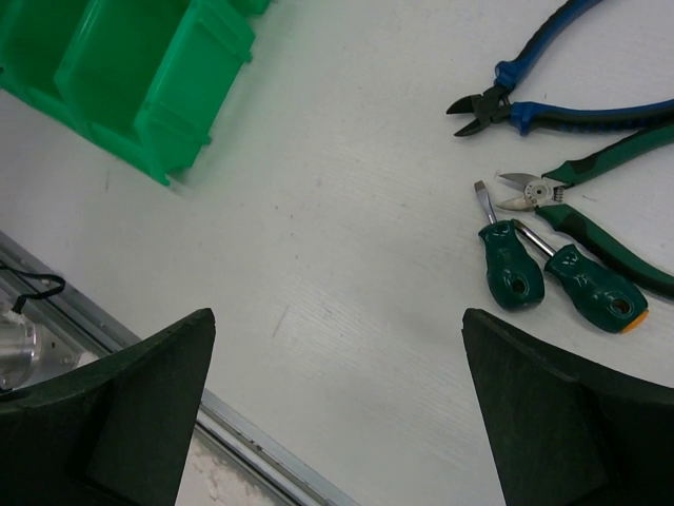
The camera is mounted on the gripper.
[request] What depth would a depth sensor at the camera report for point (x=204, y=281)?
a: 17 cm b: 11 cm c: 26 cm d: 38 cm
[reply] d
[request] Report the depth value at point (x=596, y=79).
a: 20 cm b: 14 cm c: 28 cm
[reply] c
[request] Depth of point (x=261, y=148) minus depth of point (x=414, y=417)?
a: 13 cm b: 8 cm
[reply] b
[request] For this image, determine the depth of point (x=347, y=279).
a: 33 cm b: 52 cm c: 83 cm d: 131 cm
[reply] a
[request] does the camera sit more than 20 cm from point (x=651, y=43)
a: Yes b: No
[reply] a
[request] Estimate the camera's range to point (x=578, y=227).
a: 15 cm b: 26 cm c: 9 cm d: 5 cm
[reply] b
